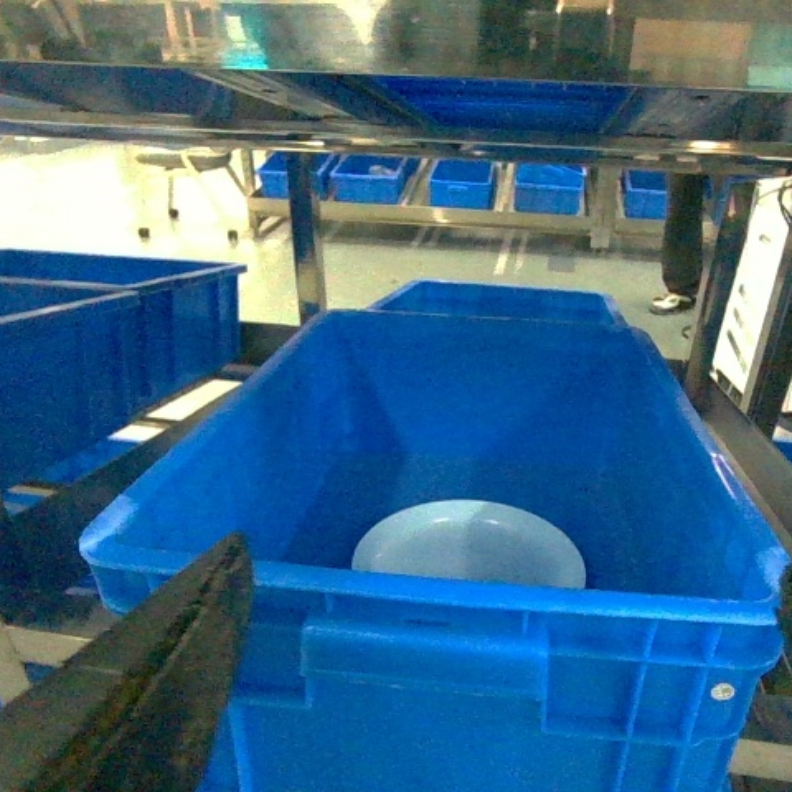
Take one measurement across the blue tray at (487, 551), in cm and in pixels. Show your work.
Actual size ~ 31.0 cm
Edge pixels: (81, 551), (782, 551)
Size in pixels = 782 - 81 = 701 px
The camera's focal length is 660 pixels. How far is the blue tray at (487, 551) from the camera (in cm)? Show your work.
Distance = focal length * actual size / size in pixels = 660 * 31.0 / 701 = 29.2 cm
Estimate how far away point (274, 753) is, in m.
0.320
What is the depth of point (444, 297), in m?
1.075
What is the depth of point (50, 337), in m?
0.680
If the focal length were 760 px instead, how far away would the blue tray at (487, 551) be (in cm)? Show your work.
Distance = focal length * actual size / size in pixels = 760 * 31.0 / 701 = 33.6 cm
